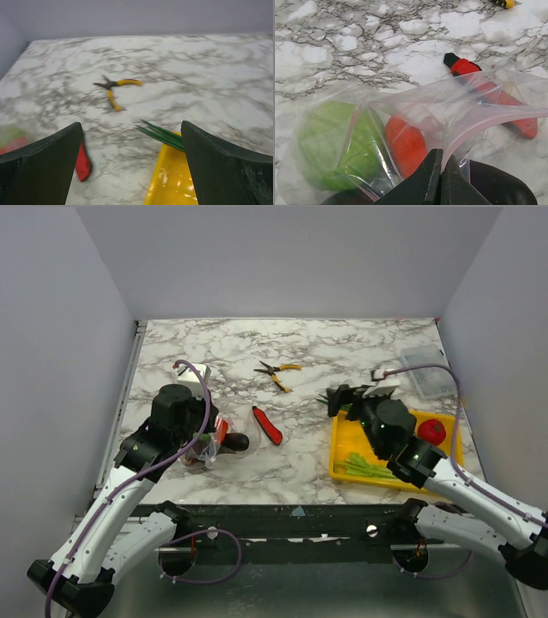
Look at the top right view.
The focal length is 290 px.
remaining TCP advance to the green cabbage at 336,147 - 3.2 inches
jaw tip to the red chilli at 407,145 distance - 5.4 inches
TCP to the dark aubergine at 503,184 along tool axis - 1.2 inches
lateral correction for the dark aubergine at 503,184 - 1.8 inches to the right
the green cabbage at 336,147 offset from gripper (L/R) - 4.2 inches to the left
